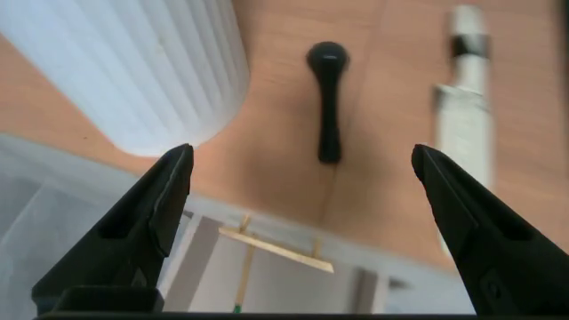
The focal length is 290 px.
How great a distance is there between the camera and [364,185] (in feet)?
0.839

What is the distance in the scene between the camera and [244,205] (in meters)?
0.251

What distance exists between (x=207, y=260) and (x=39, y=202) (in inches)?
35.33

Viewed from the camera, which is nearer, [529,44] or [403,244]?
[403,244]

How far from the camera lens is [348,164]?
266 millimetres

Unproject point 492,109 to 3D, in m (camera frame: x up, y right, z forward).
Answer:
(0.048, 0.210, 0.290)

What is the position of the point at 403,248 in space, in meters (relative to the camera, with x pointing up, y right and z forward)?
(-0.072, 0.095, 0.231)

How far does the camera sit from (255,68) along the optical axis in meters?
0.320

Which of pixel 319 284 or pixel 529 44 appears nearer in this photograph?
pixel 529 44

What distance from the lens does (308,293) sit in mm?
577

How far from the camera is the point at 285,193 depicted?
255 millimetres

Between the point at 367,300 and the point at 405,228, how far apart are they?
313 mm

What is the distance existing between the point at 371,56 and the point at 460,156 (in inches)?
5.85

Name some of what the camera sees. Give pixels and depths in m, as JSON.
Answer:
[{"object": "counter", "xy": [373, 178], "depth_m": 0.259}]

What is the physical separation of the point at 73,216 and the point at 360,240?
1.177 meters

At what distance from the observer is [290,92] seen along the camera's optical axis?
0.304 metres

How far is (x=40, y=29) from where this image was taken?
13.8 centimetres

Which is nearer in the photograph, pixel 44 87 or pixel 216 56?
pixel 216 56
